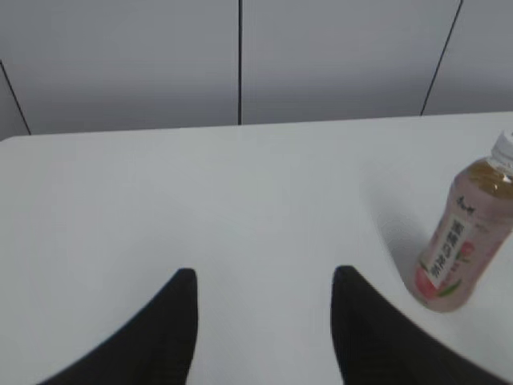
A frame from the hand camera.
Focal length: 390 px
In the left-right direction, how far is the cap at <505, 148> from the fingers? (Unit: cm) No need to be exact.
Right 19 centimeters.

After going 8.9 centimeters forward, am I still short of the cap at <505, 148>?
Yes.

